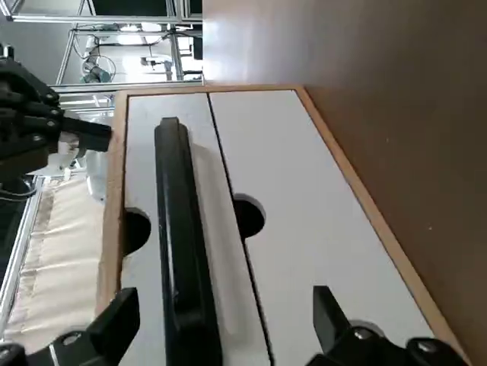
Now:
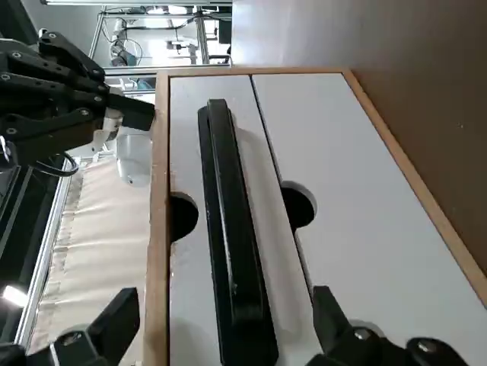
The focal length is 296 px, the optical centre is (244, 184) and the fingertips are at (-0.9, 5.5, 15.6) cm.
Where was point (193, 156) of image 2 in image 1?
[149, 172]
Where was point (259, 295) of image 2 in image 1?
[199, 301]
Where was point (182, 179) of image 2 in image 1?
[136, 195]
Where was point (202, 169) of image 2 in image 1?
[157, 184]
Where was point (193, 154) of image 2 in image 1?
[149, 170]
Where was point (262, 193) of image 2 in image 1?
[213, 205]
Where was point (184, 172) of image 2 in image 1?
[139, 188]
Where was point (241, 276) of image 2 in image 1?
[183, 283]
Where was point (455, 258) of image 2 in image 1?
[393, 260]
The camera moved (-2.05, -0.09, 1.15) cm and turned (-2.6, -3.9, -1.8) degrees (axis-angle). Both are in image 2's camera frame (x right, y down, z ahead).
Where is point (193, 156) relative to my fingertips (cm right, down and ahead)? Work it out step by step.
In image 1: (149, 172)
Lens distortion: small
Corrected for the turn = (149, 172) rotated by (2.6, 3.9, 1.8) degrees = (171, 156)
Disparity in x = 171 - 193 = -22 px
Pixels from centre = 171 - 244 = -73 px
Depth = (focal length * move right - pixels from centre * move ahead) / disparity = (296 * (-2.05) - (-73) * 1.15) / (-22) = (-606.8 - (-83.95)) / (-22) = -522.85 / (-22) = 23.8 cm
Right of the camera = (x - centre x) * depth / focal length = (193 - 244) * 23.8 / 296 = -4.1 cm
Down from the camera = (y - centre y) * depth / focal length = (156 - 184) * 23.8 / 296 = -2.3 cm
Offset = (right, down, depth) - fingertips = (-4.1, -2.3, 23.8) - (-0.9, 5.5, 15.6) = (-3.2, -7.8, 8.2) cm
Would closing now pinch that exact spot? no
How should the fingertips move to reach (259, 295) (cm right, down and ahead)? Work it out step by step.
In image 1: (199, 301)
Lens distortion: small
Corrected for the turn = (199, 301) rotated by (2.6, 3.9, 1.8) degrees = (217, 284)
Disparity in x = 217 - 259 = -42 px
Pixels from centre = 217 - 244 = -27 px
Depth = (focal length * move right - pixels from centre * move ahead) / disparity = (296 * (-2.05) - (-27) * 1.15) / (-42) = (-606.8 - (-31.05)) / (-42) = -575.75 / (-42) = 13.7 cm
Right of the camera = (x - centre x) * depth / focal length = (259 - 244) * 13.7 / 296 = 0.7 cm
Down from the camera = (y - centre y) * depth / focal length = (295 - 184) * 13.7 / 296 = 5.1 cm
Offset = (right, down, depth) - fingertips = (0.7, 5.1, 13.7) - (-0.9, 5.5, 15.6) = (1.6, -0.4, -1.9) cm
Would closing now pinch that exact spot? yes
